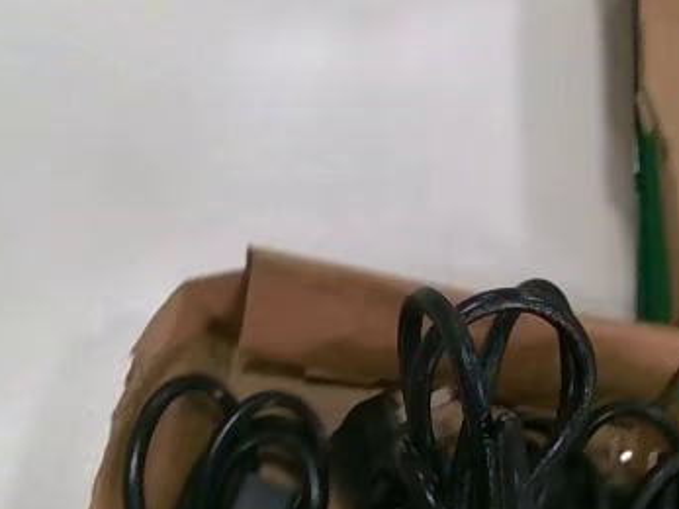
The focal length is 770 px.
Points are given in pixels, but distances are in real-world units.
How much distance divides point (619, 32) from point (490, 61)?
81mm

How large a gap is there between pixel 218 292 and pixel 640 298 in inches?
7.76

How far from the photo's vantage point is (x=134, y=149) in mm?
359

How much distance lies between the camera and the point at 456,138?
380 mm

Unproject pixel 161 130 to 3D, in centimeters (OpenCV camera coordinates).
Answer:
(-7.9, -5.5, 36.5)

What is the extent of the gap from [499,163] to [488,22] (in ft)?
0.29

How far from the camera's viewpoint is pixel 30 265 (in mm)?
330

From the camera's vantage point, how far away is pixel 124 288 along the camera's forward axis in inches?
12.95

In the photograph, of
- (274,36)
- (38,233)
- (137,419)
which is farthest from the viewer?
(274,36)

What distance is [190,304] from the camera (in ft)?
0.93

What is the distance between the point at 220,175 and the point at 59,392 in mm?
116

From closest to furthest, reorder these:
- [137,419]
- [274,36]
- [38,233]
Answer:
[137,419] < [38,233] < [274,36]

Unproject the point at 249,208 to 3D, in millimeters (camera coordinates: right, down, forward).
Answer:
(-39, -20, 352)

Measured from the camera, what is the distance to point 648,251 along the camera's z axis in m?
0.36

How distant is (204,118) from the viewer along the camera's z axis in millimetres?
370

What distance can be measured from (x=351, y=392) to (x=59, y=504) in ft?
0.39

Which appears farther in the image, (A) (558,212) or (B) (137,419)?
(A) (558,212)

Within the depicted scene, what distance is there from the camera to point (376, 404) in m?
0.30

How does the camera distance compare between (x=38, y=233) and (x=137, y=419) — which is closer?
(x=137, y=419)

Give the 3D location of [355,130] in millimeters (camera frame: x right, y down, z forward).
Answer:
(8, -59, 376)

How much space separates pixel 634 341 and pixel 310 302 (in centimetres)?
12.4

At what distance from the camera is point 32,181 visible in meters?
0.35

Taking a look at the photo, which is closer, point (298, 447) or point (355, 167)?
point (298, 447)
